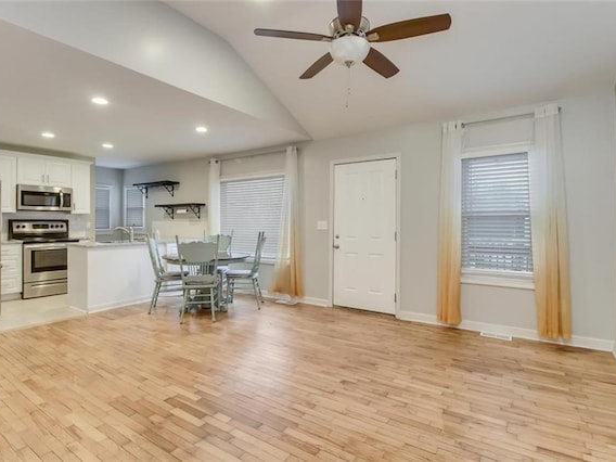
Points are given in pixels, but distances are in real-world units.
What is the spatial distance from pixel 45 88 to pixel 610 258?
5377 millimetres

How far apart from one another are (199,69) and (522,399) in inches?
148

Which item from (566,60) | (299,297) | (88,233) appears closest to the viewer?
(566,60)

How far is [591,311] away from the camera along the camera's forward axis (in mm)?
3148

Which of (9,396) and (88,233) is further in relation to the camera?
(88,233)

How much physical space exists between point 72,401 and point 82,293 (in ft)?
8.66

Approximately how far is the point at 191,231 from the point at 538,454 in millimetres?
5980

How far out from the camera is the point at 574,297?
10.5 ft

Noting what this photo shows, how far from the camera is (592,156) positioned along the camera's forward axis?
3.12 metres

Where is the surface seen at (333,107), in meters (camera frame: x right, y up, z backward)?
(0.31, 1.50, -4.09)

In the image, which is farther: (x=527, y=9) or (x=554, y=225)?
(x=554, y=225)

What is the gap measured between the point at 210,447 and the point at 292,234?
3436mm

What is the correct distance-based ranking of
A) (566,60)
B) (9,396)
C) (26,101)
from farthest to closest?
(26,101) > (566,60) > (9,396)

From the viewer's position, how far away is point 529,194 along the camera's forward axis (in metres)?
3.35

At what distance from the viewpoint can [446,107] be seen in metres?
3.72

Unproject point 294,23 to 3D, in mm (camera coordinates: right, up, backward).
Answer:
(-120, 1882, -3057)

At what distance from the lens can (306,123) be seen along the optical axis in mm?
4524

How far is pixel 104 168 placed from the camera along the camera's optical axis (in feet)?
24.1

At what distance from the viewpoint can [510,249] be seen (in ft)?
11.7

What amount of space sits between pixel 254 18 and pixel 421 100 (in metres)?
1.91

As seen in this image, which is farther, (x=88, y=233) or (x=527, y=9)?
(x=88, y=233)

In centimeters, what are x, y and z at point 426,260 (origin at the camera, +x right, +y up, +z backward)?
(143, -36, -401)

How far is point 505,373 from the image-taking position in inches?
104
